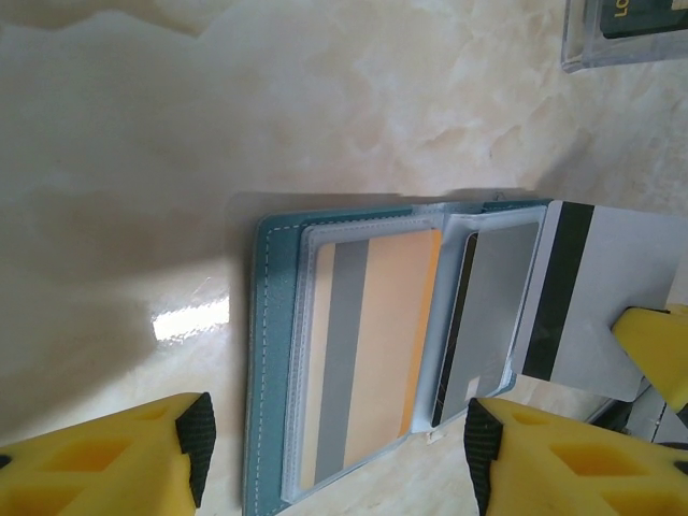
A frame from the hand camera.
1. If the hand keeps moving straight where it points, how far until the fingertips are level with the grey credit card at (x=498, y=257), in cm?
8.4cm
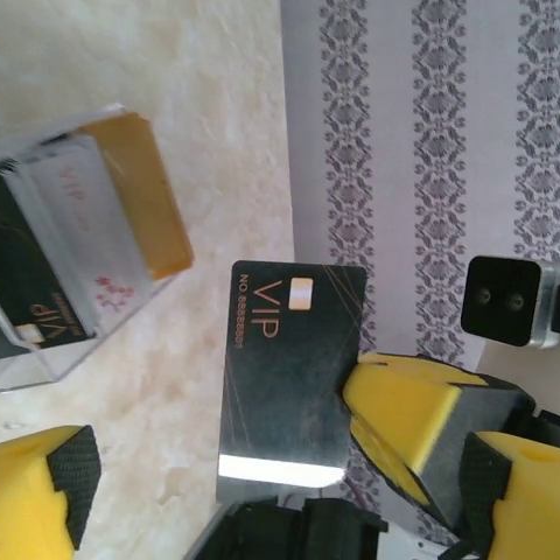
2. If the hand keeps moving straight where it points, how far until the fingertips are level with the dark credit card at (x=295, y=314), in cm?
7.3cm
